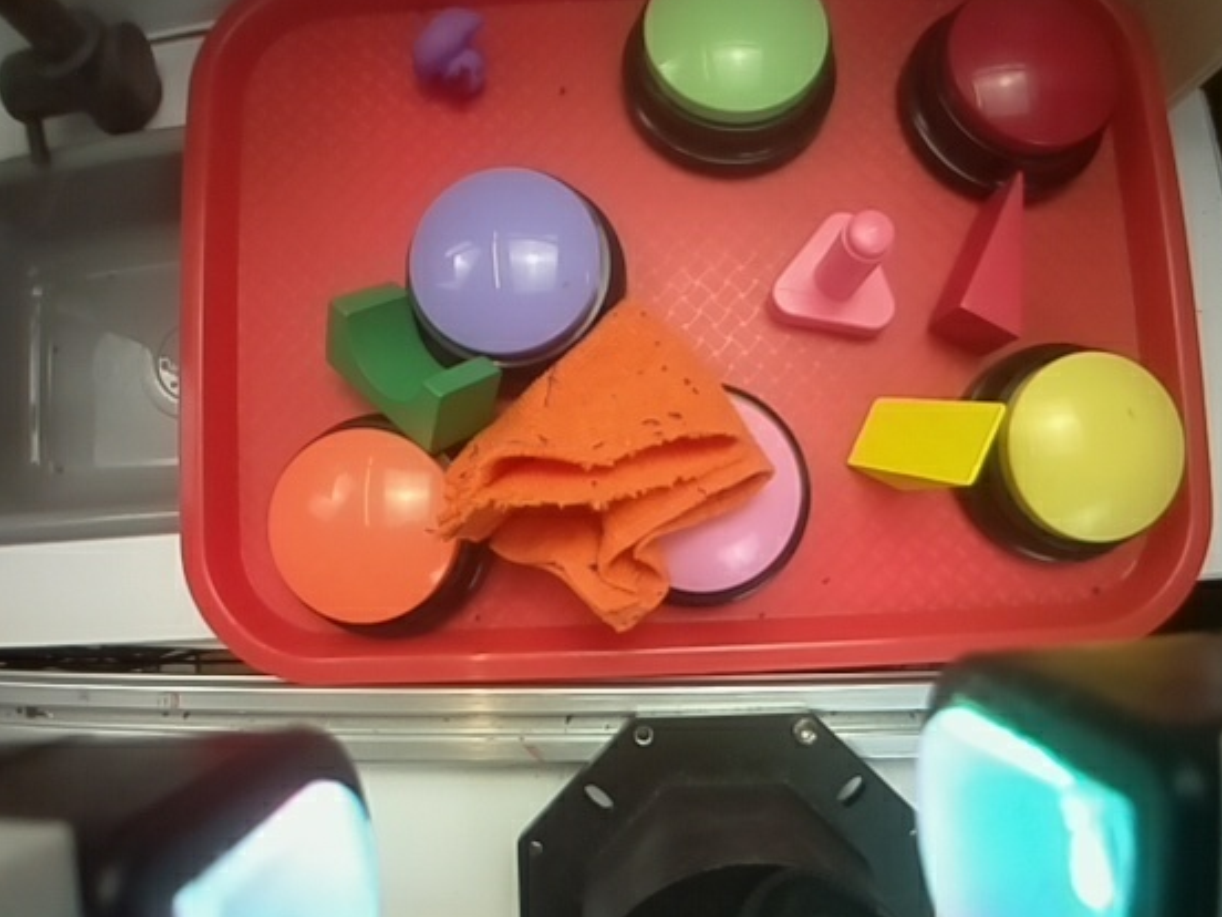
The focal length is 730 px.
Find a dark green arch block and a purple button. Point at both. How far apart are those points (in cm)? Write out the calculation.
Dark green arch block: at (401, 366), depth ~ 27.6 cm
Purple button: at (510, 253), depth ~ 26.1 cm
Gap across the image ~ 5.8 cm
Depth gap = 27.6 - 26.1 = 1.5 cm
Total distance = sqrt(gap across the image**2 + depth gap**2) = sqrt(5.8**2 + 1.5**2) = 6.0 cm
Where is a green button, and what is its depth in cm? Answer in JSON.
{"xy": [736, 47], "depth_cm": 27.3}
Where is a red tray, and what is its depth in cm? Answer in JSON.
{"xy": [246, 258], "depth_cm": 30.5}
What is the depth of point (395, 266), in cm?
30.3
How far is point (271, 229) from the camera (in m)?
0.305
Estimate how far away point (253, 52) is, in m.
0.308
